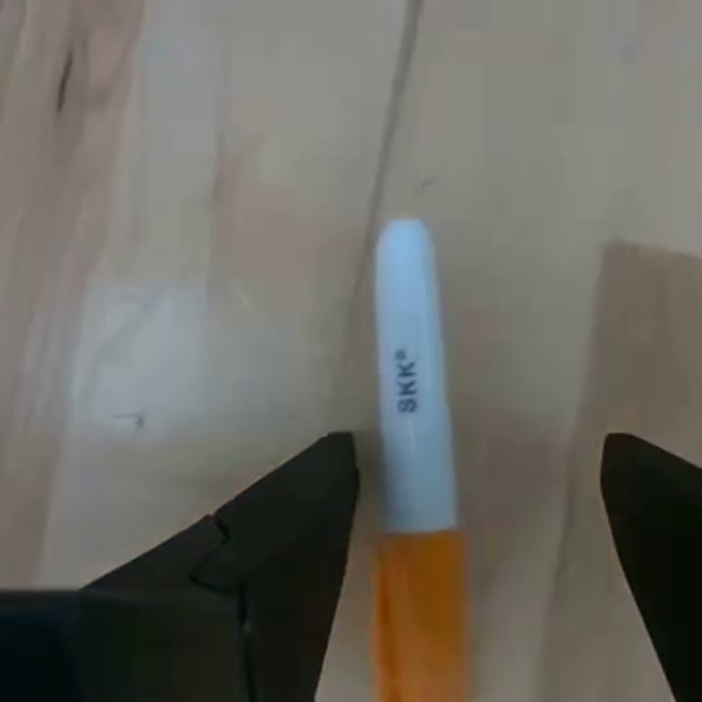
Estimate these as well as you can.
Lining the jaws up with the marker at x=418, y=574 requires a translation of 1.1 cm left and 1.4 cm down.
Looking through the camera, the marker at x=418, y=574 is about 10.4 cm away.
